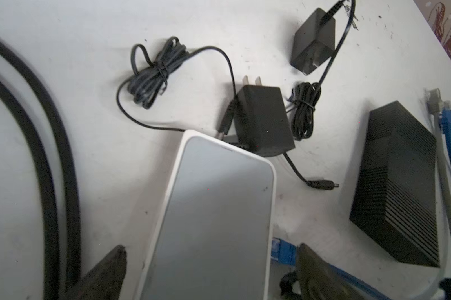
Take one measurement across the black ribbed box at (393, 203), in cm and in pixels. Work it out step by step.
Physical size: about 14.9 cm
Endpoints: (390, 103), (395, 259)
Apparent size = sqrt((395 - 390)^2 + (259 - 103)^2) = 156 px
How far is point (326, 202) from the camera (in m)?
0.17
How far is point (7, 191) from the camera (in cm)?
9.7
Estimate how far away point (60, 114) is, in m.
0.12
